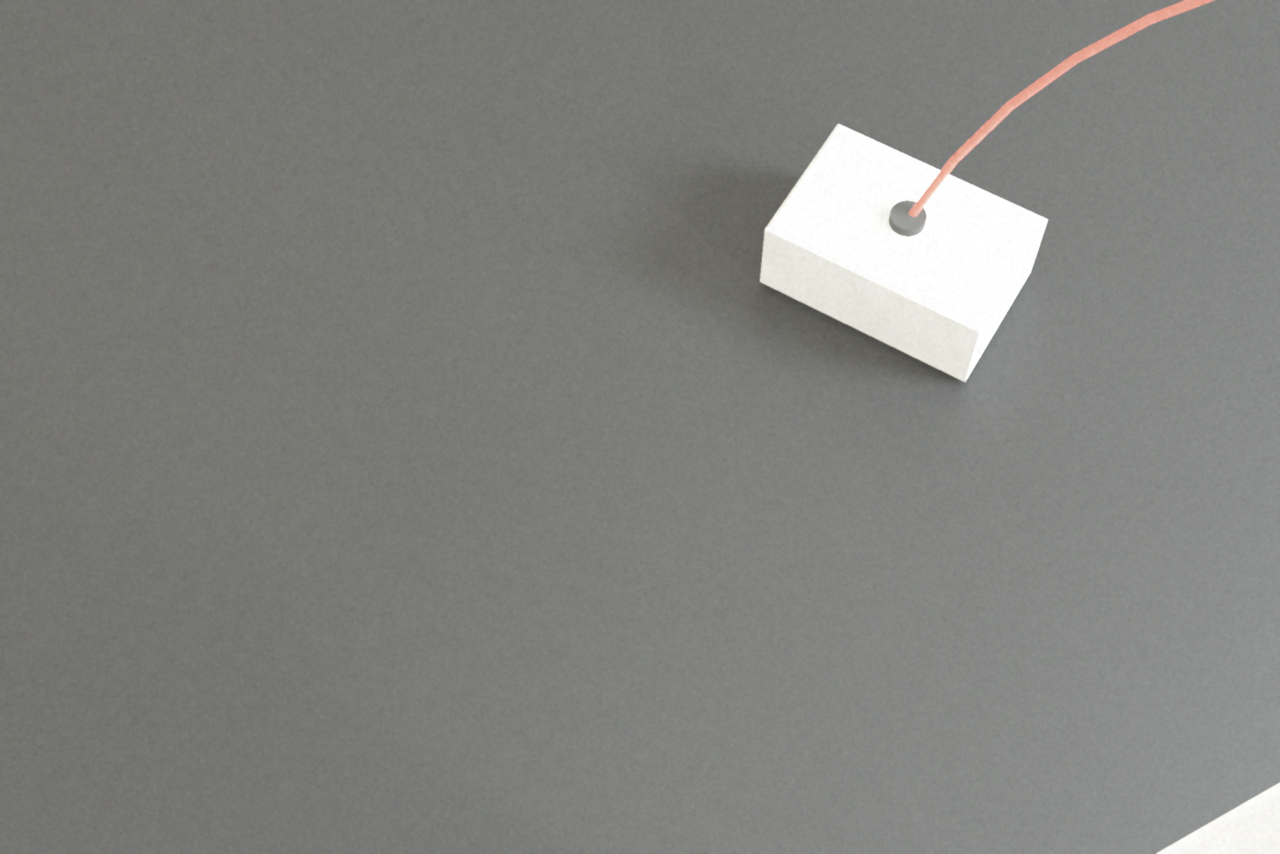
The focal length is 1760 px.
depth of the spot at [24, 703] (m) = 0.71
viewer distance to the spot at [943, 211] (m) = 0.77
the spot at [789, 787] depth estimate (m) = 0.69
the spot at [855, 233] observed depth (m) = 0.77
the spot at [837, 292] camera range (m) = 0.78
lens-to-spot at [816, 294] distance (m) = 0.79
